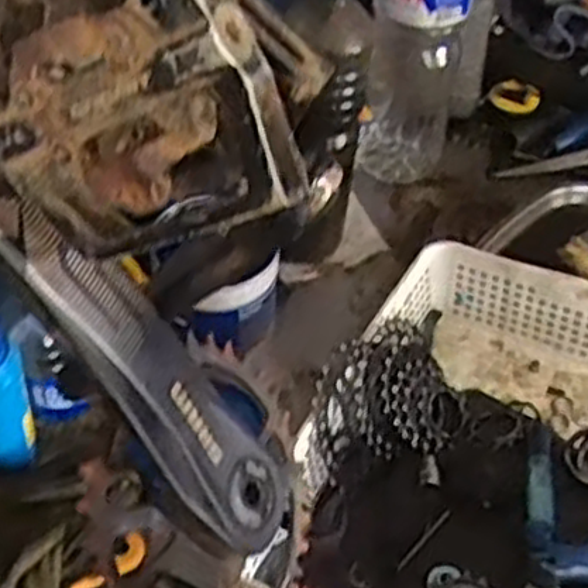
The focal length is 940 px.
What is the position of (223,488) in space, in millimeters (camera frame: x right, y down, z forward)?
(-28, 77, 372)

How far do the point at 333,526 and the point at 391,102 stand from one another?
457 mm

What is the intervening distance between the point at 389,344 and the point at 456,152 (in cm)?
36.6

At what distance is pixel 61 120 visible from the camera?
259 millimetres

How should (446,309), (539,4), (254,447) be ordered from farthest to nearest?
(539,4), (446,309), (254,447)

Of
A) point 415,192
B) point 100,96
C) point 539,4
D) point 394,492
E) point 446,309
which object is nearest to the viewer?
point 100,96

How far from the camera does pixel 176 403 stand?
35.0 centimetres

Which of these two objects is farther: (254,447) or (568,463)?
(568,463)

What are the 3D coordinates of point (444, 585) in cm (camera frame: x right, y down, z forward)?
(9.9, 19.1, 61.3)

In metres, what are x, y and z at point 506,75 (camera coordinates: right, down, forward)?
(0.231, -0.237, 1.010)

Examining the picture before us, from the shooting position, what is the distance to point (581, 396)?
729 mm

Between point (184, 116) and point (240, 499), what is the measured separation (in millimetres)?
186

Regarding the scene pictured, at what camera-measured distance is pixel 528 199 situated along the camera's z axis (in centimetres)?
92.5

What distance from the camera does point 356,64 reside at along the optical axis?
0.73 meters

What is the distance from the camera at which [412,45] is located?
0.84m

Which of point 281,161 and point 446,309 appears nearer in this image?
point 281,161

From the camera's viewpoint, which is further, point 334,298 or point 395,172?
point 395,172

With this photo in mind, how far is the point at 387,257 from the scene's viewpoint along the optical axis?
2.822 feet

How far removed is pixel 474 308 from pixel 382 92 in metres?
0.26

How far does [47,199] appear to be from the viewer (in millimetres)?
282

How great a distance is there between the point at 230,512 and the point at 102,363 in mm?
91

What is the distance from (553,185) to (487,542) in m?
0.41

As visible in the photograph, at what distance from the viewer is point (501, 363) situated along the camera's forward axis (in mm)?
765
